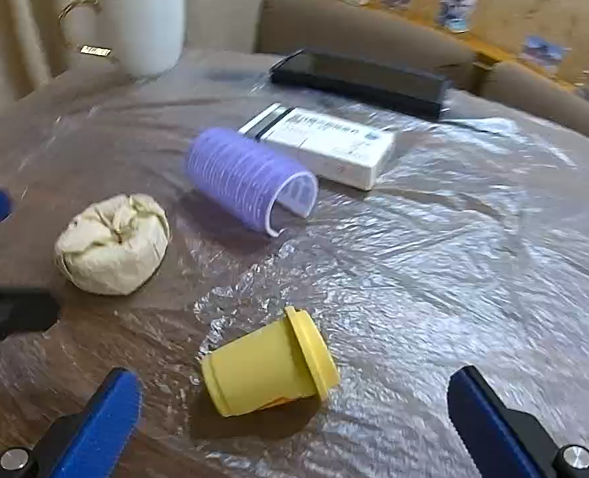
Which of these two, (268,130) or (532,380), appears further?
(268,130)

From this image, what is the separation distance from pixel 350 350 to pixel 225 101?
0.828 ft

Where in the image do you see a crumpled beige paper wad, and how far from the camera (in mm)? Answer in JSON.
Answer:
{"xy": [112, 244], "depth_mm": 189}

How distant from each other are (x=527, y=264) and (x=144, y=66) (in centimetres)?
38.3

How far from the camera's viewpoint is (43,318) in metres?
0.124

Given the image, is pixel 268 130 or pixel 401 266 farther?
pixel 268 130

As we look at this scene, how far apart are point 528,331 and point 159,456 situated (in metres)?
0.180

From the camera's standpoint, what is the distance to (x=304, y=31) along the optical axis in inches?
53.10

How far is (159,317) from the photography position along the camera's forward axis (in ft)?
0.611

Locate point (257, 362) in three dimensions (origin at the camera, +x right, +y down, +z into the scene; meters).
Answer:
(-0.013, 0.043, 0.139)

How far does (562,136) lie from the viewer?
1.036 feet

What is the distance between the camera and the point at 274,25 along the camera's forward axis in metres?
1.446

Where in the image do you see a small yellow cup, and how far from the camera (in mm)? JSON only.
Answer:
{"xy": [270, 367], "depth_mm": 139}

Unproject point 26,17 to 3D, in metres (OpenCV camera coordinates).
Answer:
(-0.783, -0.668, 0.884)

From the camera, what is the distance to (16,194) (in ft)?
0.859

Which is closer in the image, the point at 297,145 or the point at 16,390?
the point at 16,390

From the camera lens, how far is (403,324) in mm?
184

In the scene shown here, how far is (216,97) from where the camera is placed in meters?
0.347

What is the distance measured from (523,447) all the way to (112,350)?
0.169m
